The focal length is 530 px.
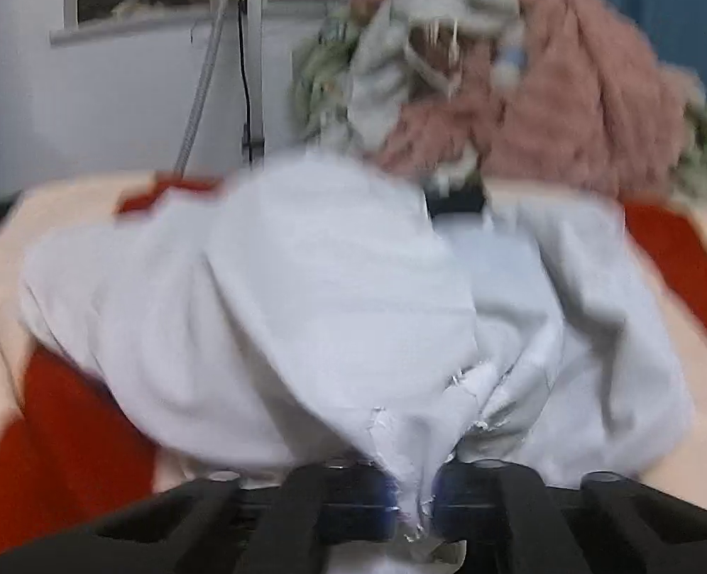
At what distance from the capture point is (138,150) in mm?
1425

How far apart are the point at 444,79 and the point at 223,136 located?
611 millimetres

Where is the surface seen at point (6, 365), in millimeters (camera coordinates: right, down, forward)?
(-182, 38, 231)

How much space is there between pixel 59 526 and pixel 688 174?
4.100ft

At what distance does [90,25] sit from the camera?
1.26 m

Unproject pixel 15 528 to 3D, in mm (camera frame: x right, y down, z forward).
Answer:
(-131, 87, 155)

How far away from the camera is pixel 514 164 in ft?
2.88

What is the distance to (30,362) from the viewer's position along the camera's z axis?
23.6 cm

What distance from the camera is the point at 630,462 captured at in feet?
0.55

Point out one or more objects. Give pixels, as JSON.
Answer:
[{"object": "white garment", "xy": [302, 316]}]

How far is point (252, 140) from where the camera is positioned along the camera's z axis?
3.761 feet

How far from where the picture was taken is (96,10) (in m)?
1.30

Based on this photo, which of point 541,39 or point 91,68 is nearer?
point 541,39

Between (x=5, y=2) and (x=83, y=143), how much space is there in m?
0.55

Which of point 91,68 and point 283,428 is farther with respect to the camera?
point 91,68

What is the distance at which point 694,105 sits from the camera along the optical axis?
1014mm

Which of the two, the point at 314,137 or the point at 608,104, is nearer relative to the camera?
the point at 608,104

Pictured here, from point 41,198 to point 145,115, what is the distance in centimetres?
111.8
